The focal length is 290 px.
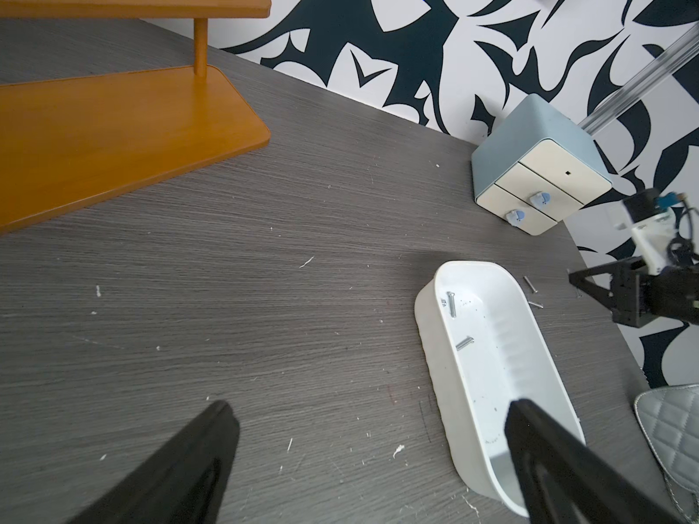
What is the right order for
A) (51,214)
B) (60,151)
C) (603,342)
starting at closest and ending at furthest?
(51,214) → (60,151) → (603,342)

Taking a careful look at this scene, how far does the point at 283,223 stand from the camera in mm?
367

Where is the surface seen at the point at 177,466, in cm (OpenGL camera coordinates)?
(-4.0, -4.5, -7.3)

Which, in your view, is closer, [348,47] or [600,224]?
[348,47]

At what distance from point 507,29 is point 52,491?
78.9 cm

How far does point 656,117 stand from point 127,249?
0.979 metres

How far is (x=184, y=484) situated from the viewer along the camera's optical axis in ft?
0.249

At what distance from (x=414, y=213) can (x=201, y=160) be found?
0.310 metres

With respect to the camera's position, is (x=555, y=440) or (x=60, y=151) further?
(x=60, y=151)

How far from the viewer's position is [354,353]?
331mm

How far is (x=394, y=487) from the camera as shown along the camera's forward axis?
0.287m

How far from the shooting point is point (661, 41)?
0.573 m

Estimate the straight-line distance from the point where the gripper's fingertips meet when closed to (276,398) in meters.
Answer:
0.211

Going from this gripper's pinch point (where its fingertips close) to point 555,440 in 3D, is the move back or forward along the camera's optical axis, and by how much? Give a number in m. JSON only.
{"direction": "back", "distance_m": 0.024}

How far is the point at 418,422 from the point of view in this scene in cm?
32.5

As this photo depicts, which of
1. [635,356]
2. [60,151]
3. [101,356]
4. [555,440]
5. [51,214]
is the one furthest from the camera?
[635,356]

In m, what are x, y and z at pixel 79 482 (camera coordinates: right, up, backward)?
(-0.182, -0.140, -0.213)

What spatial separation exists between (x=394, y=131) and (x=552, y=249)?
416mm

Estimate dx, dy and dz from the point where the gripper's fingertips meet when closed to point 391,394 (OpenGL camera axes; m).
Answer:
(0.043, -0.089, -0.230)

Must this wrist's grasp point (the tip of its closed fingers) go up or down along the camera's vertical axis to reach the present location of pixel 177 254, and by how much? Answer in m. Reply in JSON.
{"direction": "up", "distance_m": 0.055}

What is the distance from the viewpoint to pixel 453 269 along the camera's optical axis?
0.373m

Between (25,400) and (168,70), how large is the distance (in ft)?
1.189

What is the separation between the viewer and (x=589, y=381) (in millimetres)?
474

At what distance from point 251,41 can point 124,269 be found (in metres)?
0.378

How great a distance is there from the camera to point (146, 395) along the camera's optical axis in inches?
9.67

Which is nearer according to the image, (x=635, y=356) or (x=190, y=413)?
(x=190, y=413)

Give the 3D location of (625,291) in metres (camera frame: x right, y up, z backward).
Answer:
(0.319, -0.031, -0.321)
